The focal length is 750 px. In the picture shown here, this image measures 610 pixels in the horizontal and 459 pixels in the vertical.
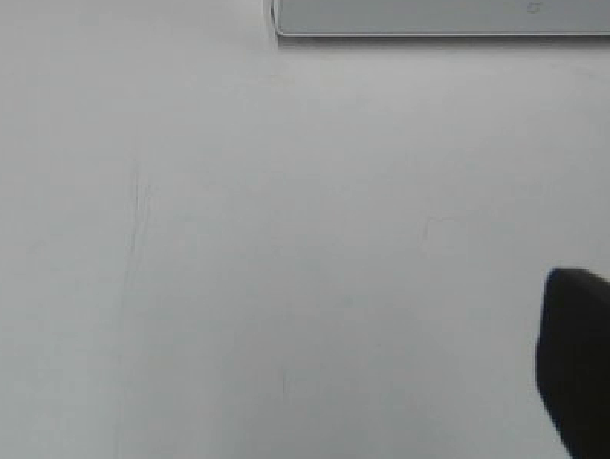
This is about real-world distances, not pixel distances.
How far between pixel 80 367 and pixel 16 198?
119 mm

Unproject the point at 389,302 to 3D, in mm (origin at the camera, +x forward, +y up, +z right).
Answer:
(420, -39, 45)

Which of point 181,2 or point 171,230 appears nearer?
point 171,230

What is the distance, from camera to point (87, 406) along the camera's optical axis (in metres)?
0.373

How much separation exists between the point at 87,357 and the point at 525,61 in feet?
1.165

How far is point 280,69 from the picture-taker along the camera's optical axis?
1.697ft

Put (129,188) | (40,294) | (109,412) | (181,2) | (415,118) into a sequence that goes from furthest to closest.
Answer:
(181,2) > (415,118) > (129,188) > (40,294) > (109,412)

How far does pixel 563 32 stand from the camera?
0.544 m

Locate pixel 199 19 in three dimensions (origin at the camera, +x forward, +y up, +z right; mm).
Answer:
(542, 155, -78)

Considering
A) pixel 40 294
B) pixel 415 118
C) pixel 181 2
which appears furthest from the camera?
pixel 181 2

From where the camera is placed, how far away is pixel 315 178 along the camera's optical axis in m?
0.464

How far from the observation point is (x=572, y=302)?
0.115 m

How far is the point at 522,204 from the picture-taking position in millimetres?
465

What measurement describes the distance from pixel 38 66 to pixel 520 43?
0.342 metres

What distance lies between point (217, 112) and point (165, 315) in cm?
15.1

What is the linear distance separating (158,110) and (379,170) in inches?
5.89

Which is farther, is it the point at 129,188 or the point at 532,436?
the point at 129,188

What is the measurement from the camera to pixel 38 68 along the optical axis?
0.502 meters

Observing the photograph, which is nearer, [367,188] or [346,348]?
[346,348]

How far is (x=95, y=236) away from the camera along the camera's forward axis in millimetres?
428

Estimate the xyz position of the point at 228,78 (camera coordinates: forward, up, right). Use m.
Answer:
(0.509, 0.103, -0.052)

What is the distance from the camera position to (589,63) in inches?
21.27

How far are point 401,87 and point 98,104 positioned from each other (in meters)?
0.205
